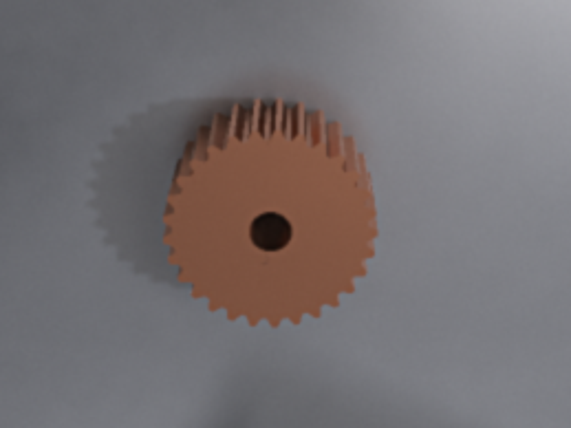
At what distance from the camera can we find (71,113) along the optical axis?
27.0 cm

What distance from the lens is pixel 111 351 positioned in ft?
0.963

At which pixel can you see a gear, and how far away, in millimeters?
[287,182], 252 millimeters

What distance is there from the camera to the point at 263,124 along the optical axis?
0.256 m

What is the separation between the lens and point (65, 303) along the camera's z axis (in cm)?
28.9

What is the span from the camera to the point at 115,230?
281 mm
